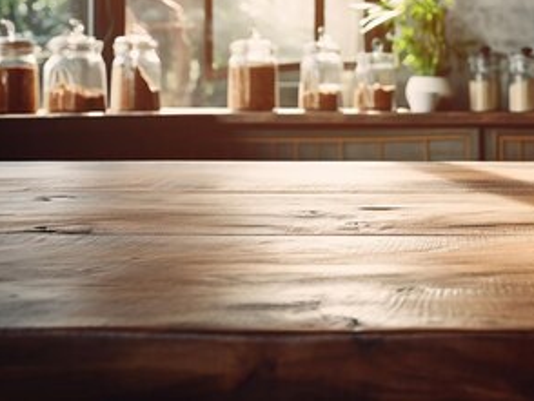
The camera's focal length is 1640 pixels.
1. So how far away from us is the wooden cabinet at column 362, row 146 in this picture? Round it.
4.4 m
